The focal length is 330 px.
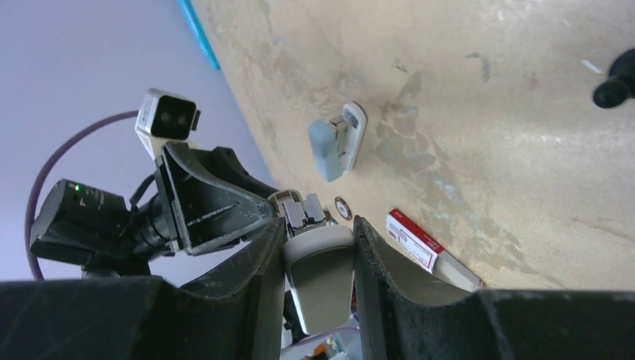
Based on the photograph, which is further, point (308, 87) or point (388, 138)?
point (308, 87)

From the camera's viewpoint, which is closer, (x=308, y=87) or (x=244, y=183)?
(x=244, y=183)

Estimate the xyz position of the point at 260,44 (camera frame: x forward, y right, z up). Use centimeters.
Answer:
(45.9, -8.9, 19.8)

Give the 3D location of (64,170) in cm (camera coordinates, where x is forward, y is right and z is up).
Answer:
(66.7, -53.7, 2.9)

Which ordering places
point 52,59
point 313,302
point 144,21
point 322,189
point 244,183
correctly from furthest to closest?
point 144,21
point 52,59
point 322,189
point 244,183
point 313,302

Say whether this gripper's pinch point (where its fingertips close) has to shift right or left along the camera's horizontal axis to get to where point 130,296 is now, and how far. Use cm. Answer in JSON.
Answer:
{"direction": "left", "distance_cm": 1.8}

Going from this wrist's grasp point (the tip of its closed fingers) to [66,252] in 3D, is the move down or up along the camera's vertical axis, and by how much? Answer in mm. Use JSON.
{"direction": "down", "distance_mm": 36}

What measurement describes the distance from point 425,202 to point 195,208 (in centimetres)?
20.8

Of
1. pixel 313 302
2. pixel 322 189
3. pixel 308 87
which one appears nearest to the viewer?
pixel 313 302

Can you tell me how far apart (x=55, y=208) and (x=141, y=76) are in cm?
52.7

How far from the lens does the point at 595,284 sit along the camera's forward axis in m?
0.196

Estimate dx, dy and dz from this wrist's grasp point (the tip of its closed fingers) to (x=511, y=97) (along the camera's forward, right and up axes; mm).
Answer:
(37, 110, 76)

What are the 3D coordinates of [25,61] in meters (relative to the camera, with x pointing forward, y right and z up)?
(0.614, -0.569, 0.235)

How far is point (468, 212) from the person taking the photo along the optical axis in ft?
0.863

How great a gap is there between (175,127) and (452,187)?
0.866 feet

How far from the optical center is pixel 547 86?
16.6 cm

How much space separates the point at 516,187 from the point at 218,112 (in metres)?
0.707

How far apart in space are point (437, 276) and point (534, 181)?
0.171 meters

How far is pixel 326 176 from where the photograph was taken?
373mm

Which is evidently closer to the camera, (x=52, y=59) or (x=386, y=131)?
(x=386, y=131)

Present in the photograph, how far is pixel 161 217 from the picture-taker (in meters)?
0.300

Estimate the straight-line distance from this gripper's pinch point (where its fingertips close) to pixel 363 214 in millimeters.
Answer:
297

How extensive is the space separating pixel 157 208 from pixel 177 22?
58.8 centimetres

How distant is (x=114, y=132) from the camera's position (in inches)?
27.39

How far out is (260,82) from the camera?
53.6 cm

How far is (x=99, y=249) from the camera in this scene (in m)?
0.308

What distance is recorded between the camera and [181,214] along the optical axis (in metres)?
0.270
